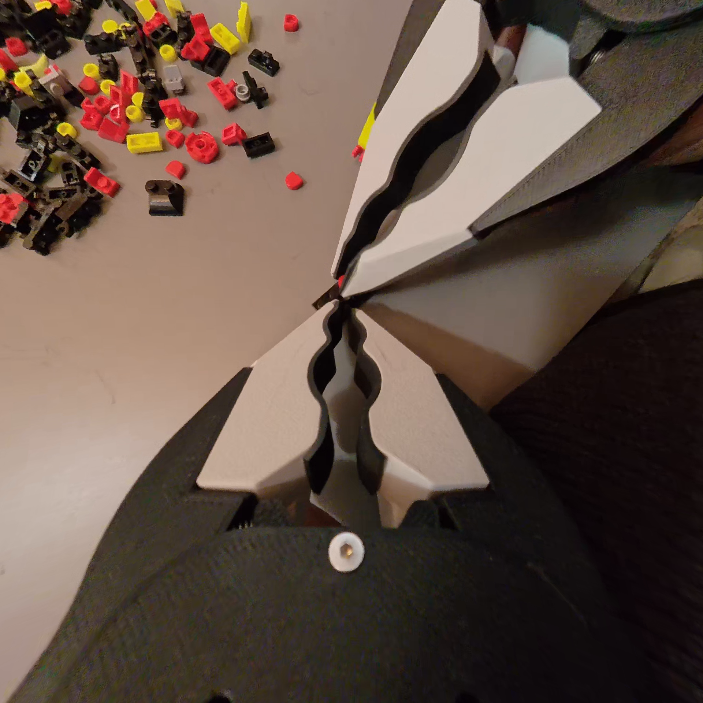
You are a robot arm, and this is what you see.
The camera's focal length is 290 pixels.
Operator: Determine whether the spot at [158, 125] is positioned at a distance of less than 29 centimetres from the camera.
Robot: Yes.
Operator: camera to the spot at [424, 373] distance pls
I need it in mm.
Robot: 100 millimetres.
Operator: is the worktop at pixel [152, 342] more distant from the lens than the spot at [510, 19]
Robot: Yes.
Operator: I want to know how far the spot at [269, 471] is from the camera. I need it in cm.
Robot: 6.6 centimetres.
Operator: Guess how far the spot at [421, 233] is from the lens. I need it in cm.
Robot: 10.8 centimetres.
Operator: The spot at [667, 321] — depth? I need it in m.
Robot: 0.123 metres.
